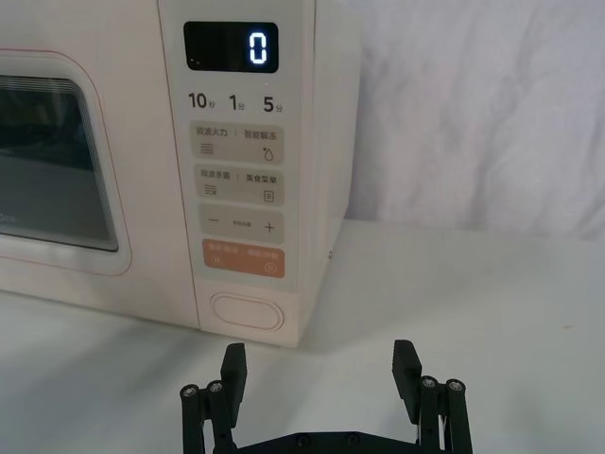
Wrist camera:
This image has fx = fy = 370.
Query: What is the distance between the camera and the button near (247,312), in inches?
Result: 10.8
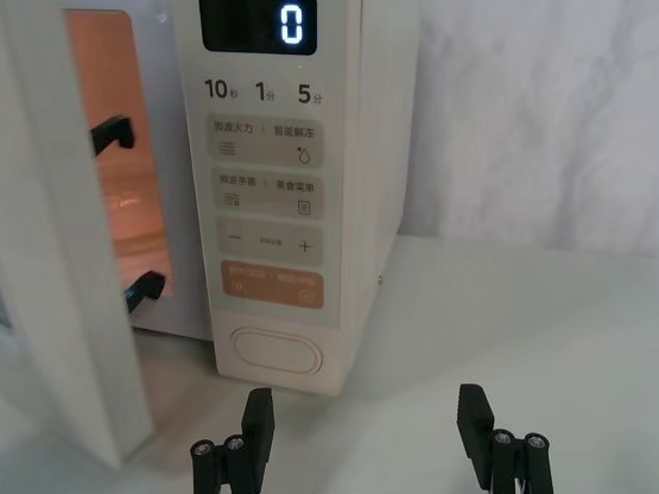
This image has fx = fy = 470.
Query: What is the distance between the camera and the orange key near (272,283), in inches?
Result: 10.0
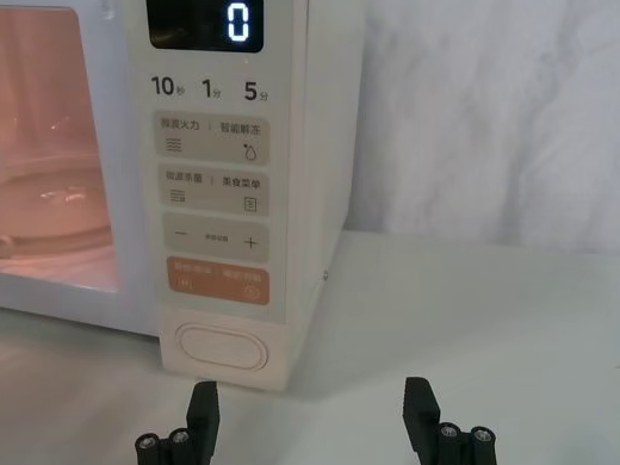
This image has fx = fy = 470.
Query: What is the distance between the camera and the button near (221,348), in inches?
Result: 10.8
